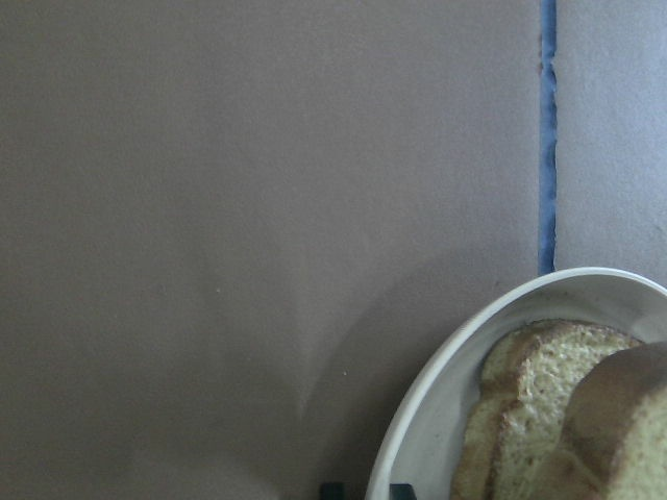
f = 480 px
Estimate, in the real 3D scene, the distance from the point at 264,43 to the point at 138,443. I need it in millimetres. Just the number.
136
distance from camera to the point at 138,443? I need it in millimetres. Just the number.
148
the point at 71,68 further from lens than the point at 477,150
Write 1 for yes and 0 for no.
0
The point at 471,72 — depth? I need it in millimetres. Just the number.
201
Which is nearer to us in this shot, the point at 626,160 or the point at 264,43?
point at 264,43
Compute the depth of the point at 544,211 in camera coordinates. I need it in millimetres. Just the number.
214
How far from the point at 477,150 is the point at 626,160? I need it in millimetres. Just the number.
91
